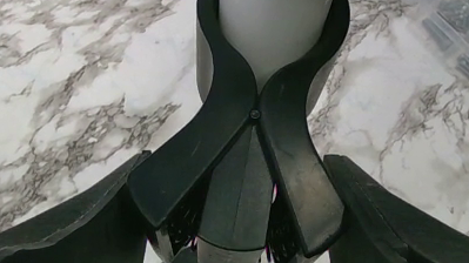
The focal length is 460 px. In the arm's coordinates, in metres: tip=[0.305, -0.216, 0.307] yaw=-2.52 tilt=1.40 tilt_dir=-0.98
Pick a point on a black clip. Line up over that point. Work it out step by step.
Black clip: at (259, 116)
Spot straight below the gripper: (244, 168)
Offset right in the image ≈ -0.001 m
Offset up in the image ≈ -0.001 m
Image right, in the arm's axes = (cos(yaw), sin(yaw)) = (cos(-2.52), sin(-2.52)) = (-0.813, -0.582)
Image up, in the arm's axes = (-sin(yaw), cos(yaw)) = (0.582, -0.813)
Move = offset right × image right + offset up × image up = -0.001 × (-0.813, -0.582) + (-0.001) × (0.582, -0.813) = (0.000, 0.001) m
Target = tip + move = (0.305, -0.216) + (0.000, 0.001) = (0.305, -0.215) m
Length of the move = √(0.000² + 0.001²) = 0.001 m
Lined up before moving (within 0.02 m)? 0.001 < 0.02, so yes
